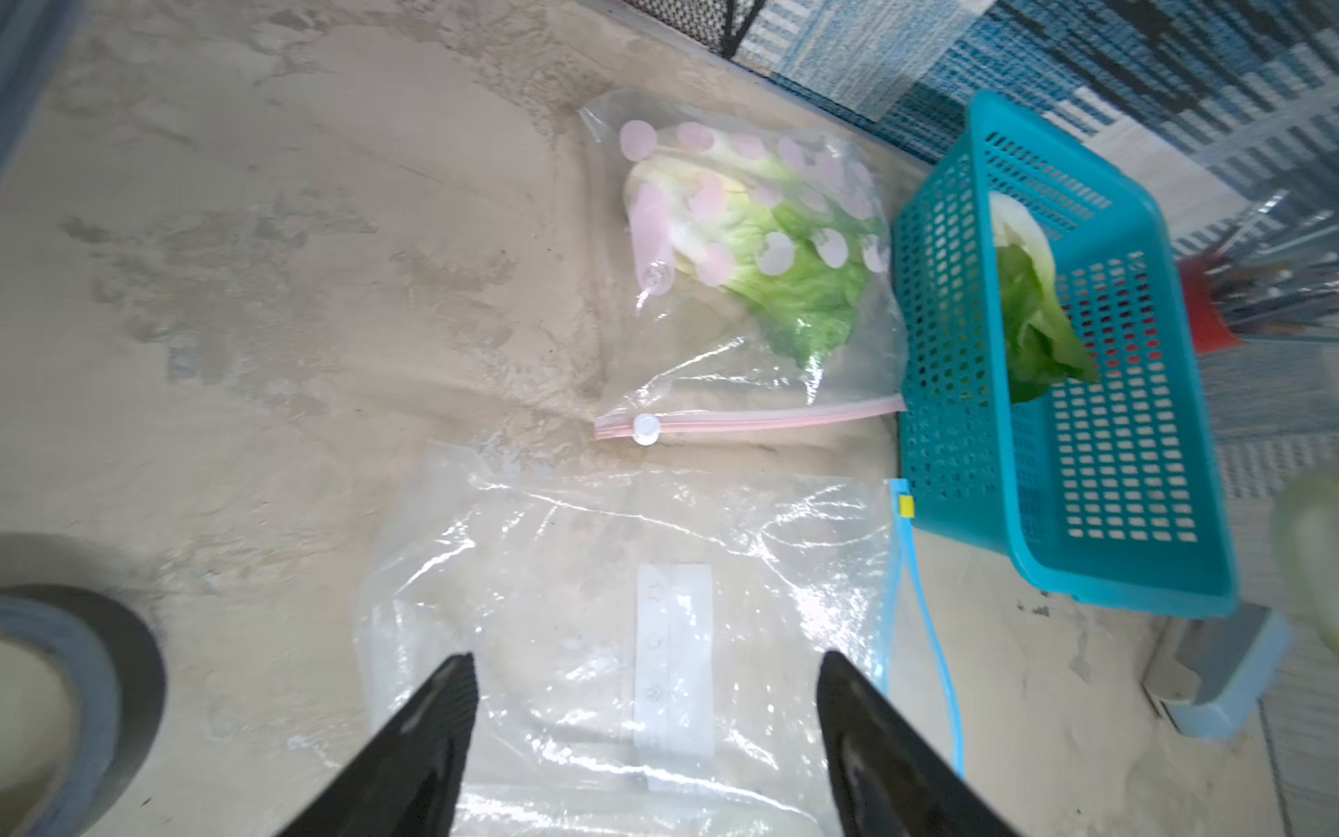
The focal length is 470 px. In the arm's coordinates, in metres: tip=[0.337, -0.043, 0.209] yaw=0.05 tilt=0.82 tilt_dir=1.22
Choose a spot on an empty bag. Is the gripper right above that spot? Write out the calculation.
Empty bag: at (579, 579)
Where the gripper would land: (520, 592)
Gap right in the picture ~ 0.033 m
Gap up in the picture ~ 0.005 m
Picture right, in the arm's axes = (cos(yaw), sin(yaw)) = (cos(0.05), sin(0.05)) = (0.999, 0.050)
Picture up, in the arm's axes = (-sin(yaw), cos(yaw)) = (-0.050, 0.999)
Move = gap right * picture right + gap up * picture up = 0.033 * (0.999, 0.050) + 0.005 * (-0.050, 0.999) = (0.033, 0.007) m
Target = tip + move = (0.337, -0.043) + (0.033, 0.007) = (0.370, -0.036) m
Length of the move = sqrt(0.033**2 + 0.007**2) = 0.034 m
Lined up (within 0.02 m)? 0.034 >= 0.02, so no
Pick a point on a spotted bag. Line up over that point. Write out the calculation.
Spotted bag: at (724, 390)
Where the gripper would land: (520, 592)
Gap right in the picture ~ 0.120 m
Gap up in the picture ~ 0.115 m
Picture right, in the arm's axes = (cos(yaw), sin(yaw)) = (cos(0.05), sin(0.05)) = (0.999, 0.050)
Picture up, in the arm's axes = (-sin(yaw), cos(yaw)) = (-0.050, 0.999)
Move = gap right * picture right + gap up * picture up = 0.120 * (0.999, 0.050) + 0.115 * (-0.050, 0.999) = (0.114, 0.121) m
Target = tip + move = (0.337, -0.043) + (0.114, 0.121) = (0.451, 0.078) m
Length of the move = sqrt(0.114**2 + 0.121**2) = 0.166 m
Lined up before the move (within 0.02 m)? 0.166 >= 0.02, so no
